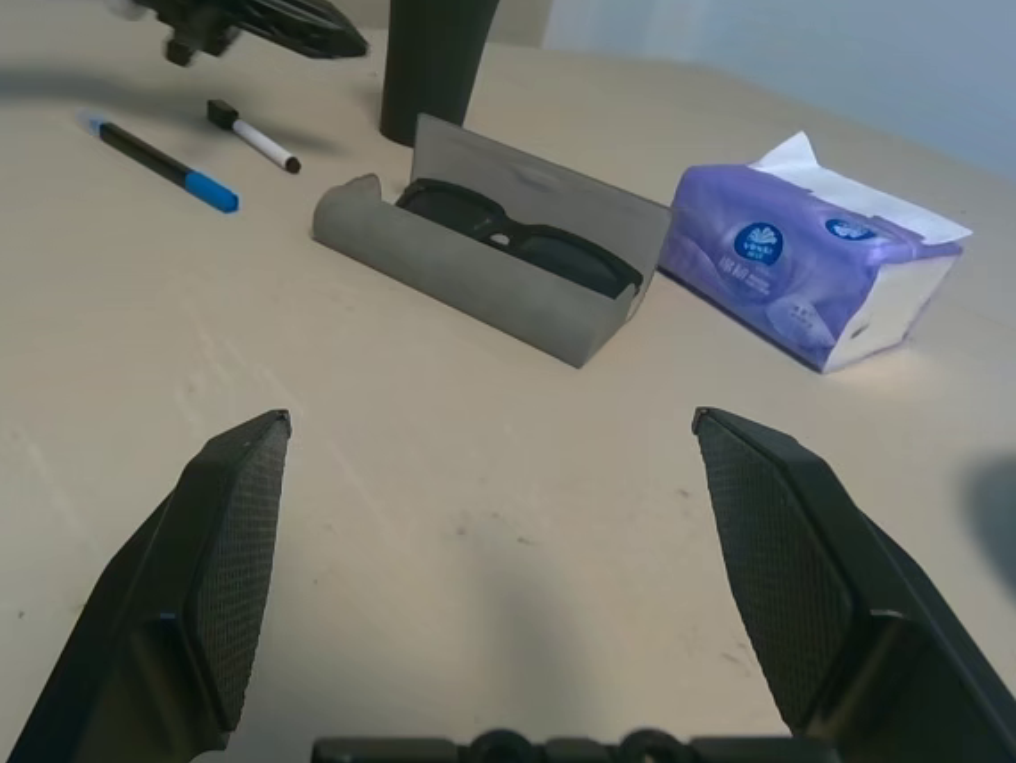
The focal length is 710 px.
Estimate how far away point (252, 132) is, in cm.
46.3
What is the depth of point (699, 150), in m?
0.689
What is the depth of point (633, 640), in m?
0.206
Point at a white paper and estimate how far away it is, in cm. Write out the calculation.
Location: (792, 161)
Edge pixels: (774, 148), (965, 236)
Size in pixels = sqrt((965 - 774)^2 + (236 - 148)^2) = 210 px
Real size: about 11.1 cm
Depth = focal length * real size / size in pixels = 710 * 11.1 / 210 = 37.5 cm
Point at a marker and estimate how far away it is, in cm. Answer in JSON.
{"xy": [209, 191], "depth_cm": 37.9}
